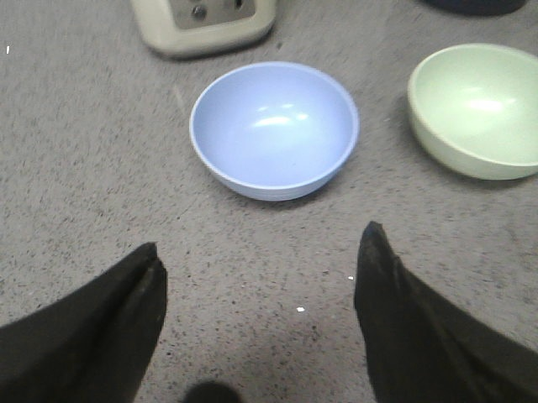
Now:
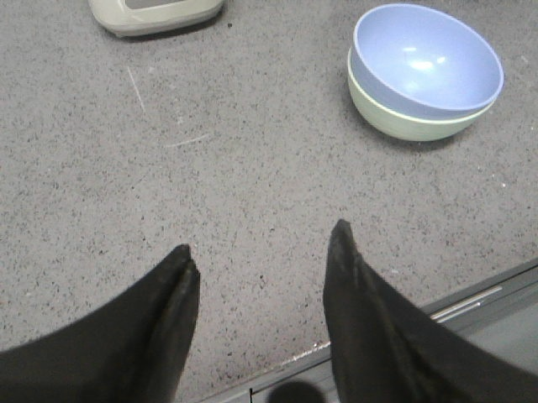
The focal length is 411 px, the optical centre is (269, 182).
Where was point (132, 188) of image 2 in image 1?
[177, 219]
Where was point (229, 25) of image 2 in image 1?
[279, 45]
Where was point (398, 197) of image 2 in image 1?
[468, 242]
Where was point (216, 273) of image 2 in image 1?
[264, 319]
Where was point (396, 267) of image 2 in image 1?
hidden
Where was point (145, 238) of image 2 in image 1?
[189, 276]
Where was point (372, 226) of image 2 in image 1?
[439, 275]
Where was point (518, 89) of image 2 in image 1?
out of view
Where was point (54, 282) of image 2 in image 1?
hidden
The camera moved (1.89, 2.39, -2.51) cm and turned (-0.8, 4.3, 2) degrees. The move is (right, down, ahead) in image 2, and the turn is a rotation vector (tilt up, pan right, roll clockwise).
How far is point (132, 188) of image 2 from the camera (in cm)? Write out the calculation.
In image 1: (177, 219)
Lens distortion: small
With the camera's turn undone = (177, 219) rotated by (0.8, -4.3, -2) degrees = (145, 218)
Disparity in y = 218 - 188 = 30 px
Pixels from centre = 218 - 182 = 36 px
Depth = (focal length · move down - pixels from centre · move ahead) / disparity = (411 · 2.39 - 36 · (-2.51)) / 30 = (982.29 - (-90.36)) / 30 = 1072.65 / 30 = 35.8 cm
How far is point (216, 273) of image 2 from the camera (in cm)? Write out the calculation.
In image 1: (264, 319)
Lens distortion: small
With the camera's turn undone = (264, 319) rotated by (0.8, -4.3, -2) degrees = (238, 314)
Disparity in y = 314 - 273 = 41 px
Pixels from centre = 314 - 182 = 132 px
Depth = (focal length · move down - pixels from centre · move ahead) / disparity = (411 · 2.39 - 132 · (-2.51)) / 41 = (982.29 - (-331.32)) / 41 = 1313.61 / 41 = 32.0 cm
